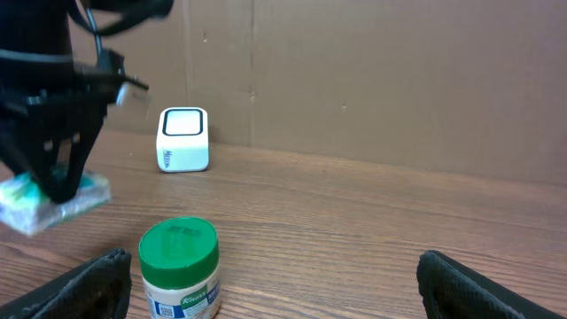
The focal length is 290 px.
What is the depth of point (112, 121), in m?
0.705
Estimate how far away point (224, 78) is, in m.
0.609
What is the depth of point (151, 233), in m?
0.254
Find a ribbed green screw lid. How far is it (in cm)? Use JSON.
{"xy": [180, 242], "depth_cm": 24.7}
